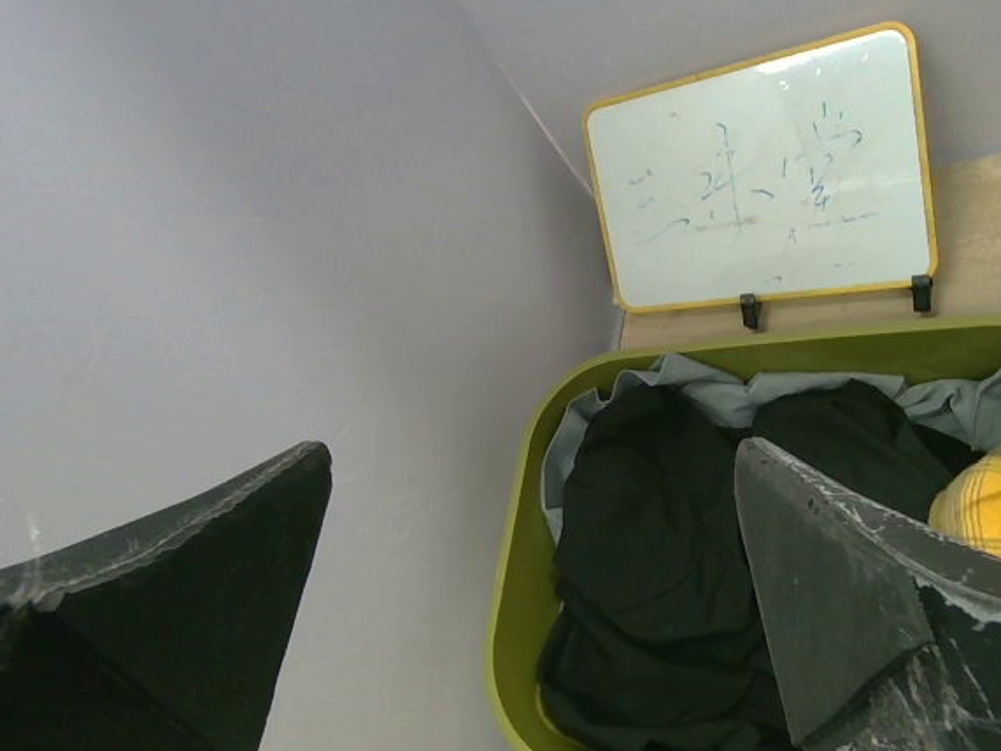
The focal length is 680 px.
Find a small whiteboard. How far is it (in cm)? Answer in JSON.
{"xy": [763, 172], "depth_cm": 60.5}
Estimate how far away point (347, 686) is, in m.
0.45
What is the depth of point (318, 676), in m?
0.43
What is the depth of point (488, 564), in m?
0.59
